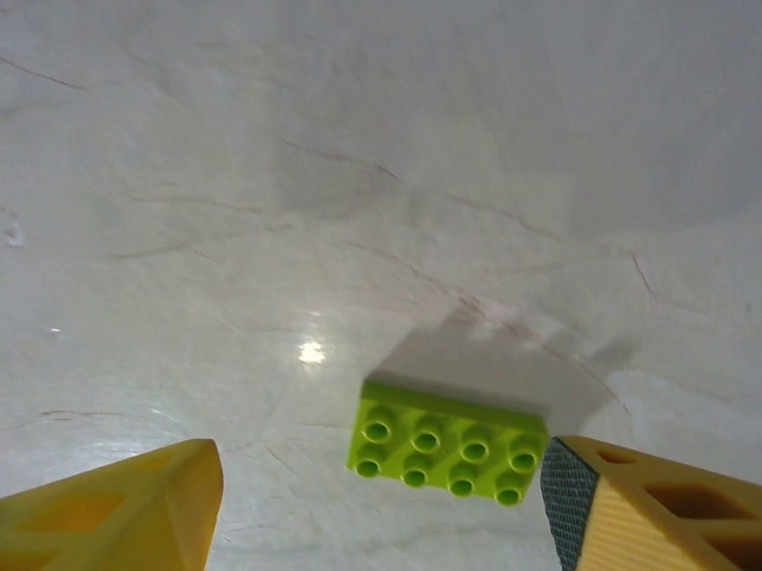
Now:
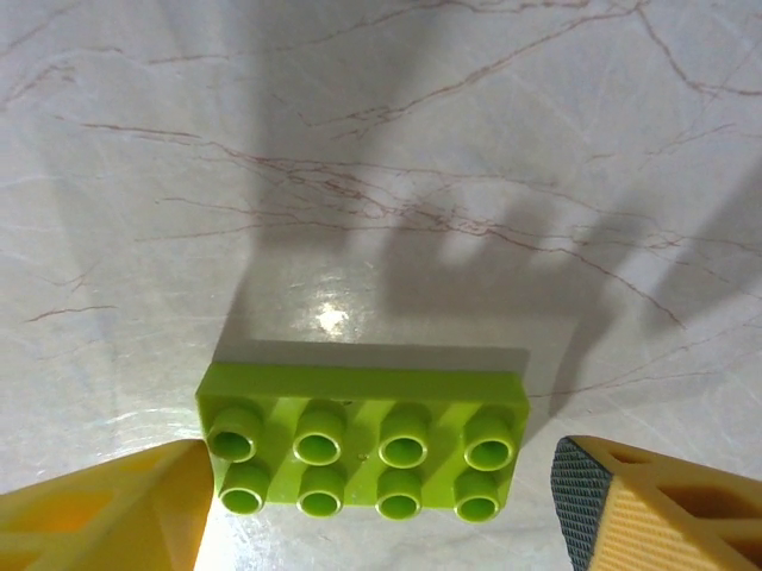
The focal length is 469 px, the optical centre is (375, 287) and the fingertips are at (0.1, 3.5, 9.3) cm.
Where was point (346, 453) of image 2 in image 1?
[441, 447]
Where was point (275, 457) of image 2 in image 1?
[394, 445]
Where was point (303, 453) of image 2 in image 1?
[416, 443]
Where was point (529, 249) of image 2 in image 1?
[559, 356]
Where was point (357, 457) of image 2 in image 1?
[441, 453]
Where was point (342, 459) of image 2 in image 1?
[437, 451]
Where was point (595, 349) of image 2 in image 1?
[588, 418]
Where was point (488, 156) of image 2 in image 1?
[545, 303]
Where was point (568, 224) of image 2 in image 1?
[581, 348]
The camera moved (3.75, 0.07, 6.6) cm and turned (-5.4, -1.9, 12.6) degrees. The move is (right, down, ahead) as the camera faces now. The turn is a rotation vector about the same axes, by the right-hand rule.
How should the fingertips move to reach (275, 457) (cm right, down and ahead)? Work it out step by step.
In image 1: (394, 445)
Lens distortion: small
Without the rotation = (394, 445) rotated by (5.4, 1.9, -12.6) degrees = (437, 389)
Disparity in x = 437 - 275 = 162 px
Pixels from centre = 437 - 375 = 62 px
Depth = (focal length * move right - pixels from centre * move ahead) / disparity = (469 * 3.75 - 62 * 6.6) / 162 = (1758.75 - 409.2) / 162 = 1349.55 / 162 = 8.3 cm
Right of the camera = (x - centre x) * depth / focal length = (275 - 375) * 8.3 / 469 = -1.8 cm
Down from the camera = (y - centre y) * depth / focal length = (457 - 287) * 8.3 / 469 = 3.0 cm
Offset = (right, down, depth) - fingertips = (-1.8, 3.0, 8.3) - (0.1, 3.5, 9.3) = (-1.9, -0.5, -1.0) cm
Between the fingers? yes
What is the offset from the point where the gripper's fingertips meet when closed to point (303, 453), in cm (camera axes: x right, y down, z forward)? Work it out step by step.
In image 1: (416, 443)
Lens distortion: small
Without the rotation = (416, 443) rotated by (5.4, 1.9, -12.6) degrees = (458, 382)
Disparity in x = 458 - 303 = 155 px
Pixels from centre = 458 - 375 = 83 px
Depth = (focal length * move right - pixels from centre * move ahead) / disparity = (469 * 3.75 - 83 * 6.6) / 155 = (1758.75 - 547.8) / 155 = 1210.95 / 155 = 7.8 cm
Right of the camera = (x - centre x) * depth / focal length = (303 - 375) * 7.8 / 469 = -1.2 cm
Down from the camera = (y - centre y) * depth / focal length = (453 - 287) * 7.8 / 469 = 2.8 cm
Offset = (right, down, depth) - fingertips = (-1.2, 2.8, 7.8) - (0.1, 3.5, 9.3) = (-1.3, -0.7, -1.5) cm
Between the fingers? maybe
